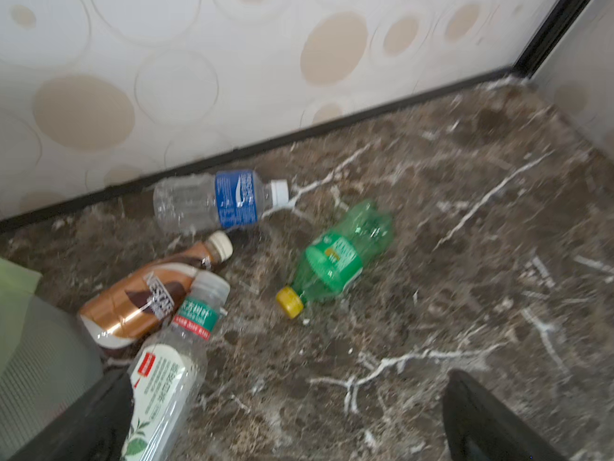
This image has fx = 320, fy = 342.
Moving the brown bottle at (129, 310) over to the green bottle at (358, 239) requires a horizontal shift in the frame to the right.
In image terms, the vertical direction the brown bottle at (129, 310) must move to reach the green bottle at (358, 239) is up.
